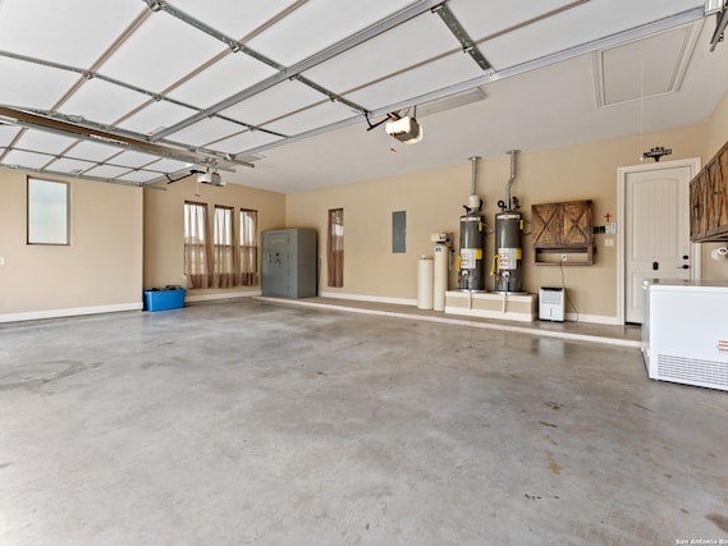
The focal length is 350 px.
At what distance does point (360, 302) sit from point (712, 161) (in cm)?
676

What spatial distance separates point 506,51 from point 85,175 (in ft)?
25.5

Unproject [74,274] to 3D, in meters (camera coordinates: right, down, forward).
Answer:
(-5.71, 0.02, 7.20)

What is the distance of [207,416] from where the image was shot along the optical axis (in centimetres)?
276

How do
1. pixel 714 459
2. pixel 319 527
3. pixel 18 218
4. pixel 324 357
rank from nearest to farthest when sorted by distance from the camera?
pixel 319 527, pixel 714 459, pixel 324 357, pixel 18 218

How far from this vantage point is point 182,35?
262 cm

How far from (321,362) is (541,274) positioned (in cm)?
448

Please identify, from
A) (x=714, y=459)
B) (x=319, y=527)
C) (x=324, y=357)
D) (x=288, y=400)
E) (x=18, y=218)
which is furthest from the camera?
(x=18, y=218)

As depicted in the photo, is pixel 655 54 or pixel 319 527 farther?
pixel 655 54

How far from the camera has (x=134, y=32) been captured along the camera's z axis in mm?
2599

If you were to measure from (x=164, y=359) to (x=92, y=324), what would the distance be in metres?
3.34

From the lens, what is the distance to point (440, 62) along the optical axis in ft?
9.53

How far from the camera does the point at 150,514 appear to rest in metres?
1.69

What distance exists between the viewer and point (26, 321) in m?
6.66

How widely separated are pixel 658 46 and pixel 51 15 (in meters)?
4.84

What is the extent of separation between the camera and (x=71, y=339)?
209 inches

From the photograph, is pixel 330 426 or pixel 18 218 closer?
pixel 330 426

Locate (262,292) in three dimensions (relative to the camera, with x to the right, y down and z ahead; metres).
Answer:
(-2.90, 0.55, 10.31)

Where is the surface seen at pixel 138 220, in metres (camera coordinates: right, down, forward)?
(-4.90, -1.15, 7.89)

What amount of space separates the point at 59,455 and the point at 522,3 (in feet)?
13.2

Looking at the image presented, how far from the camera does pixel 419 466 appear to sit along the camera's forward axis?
2047 millimetres

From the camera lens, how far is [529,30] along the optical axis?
2.46 meters
